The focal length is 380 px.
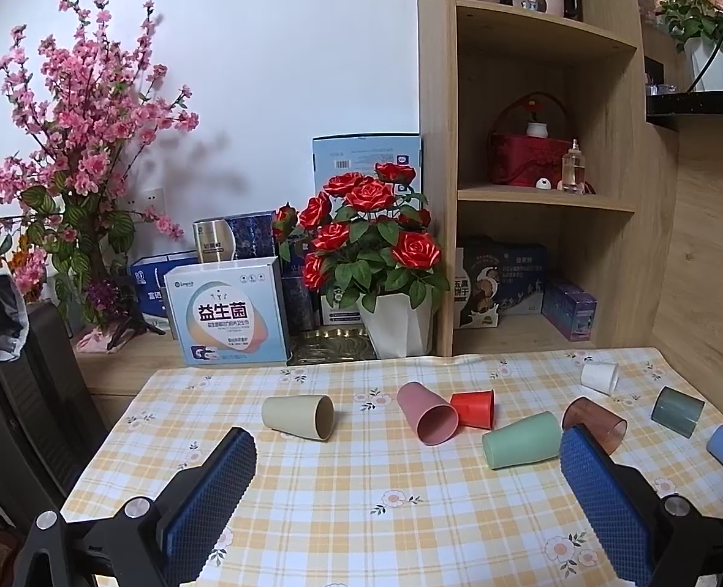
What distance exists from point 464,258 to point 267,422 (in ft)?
1.977

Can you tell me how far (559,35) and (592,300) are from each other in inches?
25.53

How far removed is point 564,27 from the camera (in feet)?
1.726

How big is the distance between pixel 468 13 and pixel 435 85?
0.578ft

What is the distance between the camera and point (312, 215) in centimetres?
66.8

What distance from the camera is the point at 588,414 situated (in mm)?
475

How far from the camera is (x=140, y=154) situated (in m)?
0.977

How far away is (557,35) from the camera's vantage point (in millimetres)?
578

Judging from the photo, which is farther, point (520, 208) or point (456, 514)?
point (520, 208)

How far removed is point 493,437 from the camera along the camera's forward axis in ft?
1.542

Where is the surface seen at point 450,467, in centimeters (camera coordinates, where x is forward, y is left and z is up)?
(49.0, -12.3, -25.1)

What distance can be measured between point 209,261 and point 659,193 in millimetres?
1084

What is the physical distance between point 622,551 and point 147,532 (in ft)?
0.353

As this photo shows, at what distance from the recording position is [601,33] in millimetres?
511

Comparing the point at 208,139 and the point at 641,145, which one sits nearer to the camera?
the point at 641,145

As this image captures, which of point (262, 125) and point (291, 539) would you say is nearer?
point (291, 539)

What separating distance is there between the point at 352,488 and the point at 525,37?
3.041 ft

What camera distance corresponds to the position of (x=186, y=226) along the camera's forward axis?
105.5 cm

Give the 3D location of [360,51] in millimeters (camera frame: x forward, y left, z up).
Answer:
(881, 22, 665)

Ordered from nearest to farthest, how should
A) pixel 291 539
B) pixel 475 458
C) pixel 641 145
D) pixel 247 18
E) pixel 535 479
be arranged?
pixel 291 539 → pixel 535 479 → pixel 475 458 → pixel 641 145 → pixel 247 18

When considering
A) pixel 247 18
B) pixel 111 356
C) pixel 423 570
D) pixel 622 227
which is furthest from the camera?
pixel 111 356

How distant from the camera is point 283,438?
1.887ft

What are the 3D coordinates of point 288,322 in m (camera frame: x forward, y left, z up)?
(0.970, 0.192, -0.073)
